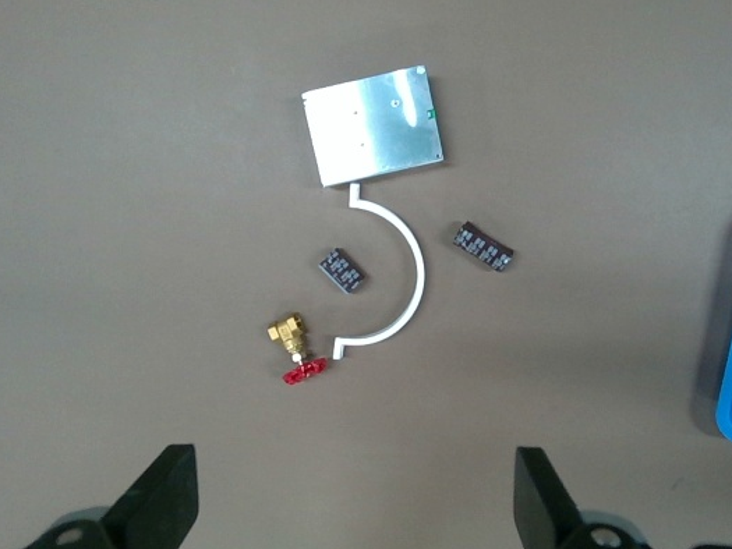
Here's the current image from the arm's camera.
The silver plate @ <372, 126> — depth? Use cm. Seen from the camera, the silver plate @ <372, 126> lies at a depth of 55.8 cm.
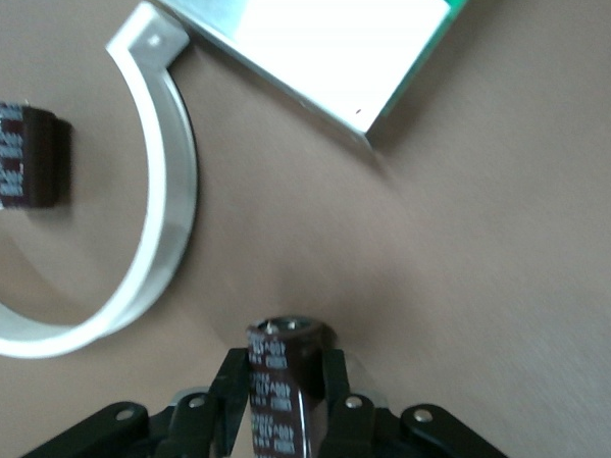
The metal plate @ <316, 38> — depth? Use cm. Seen from the camera, the metal plate @ <316, 38> lies at a depth of 12.3 cm.
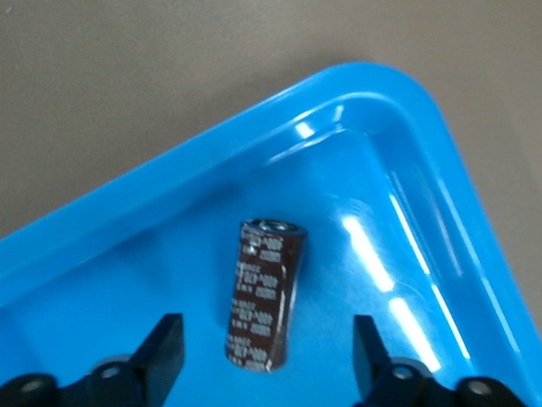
The tray @ <169, 167> — depth? Use cm. Seen from the camera, the tray @ <169, 167> lies at a depth of 15.1 cm.
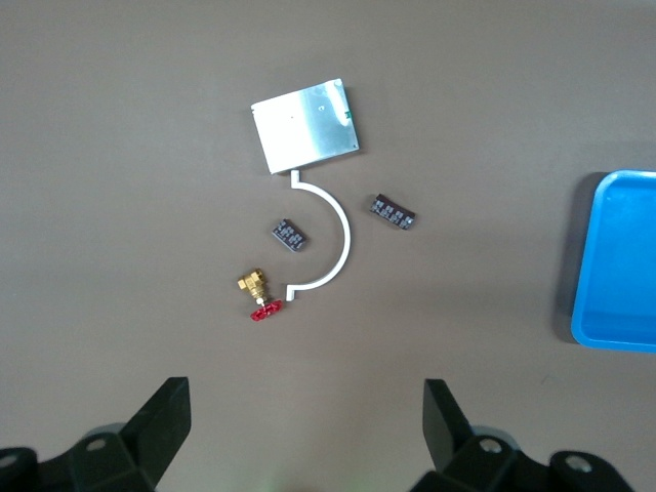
The silver plate @ <305, 123> — depth? Use cm. Seen from the camera, the silver plate @ <305, 123> lies at a depth of 55.2 cm.
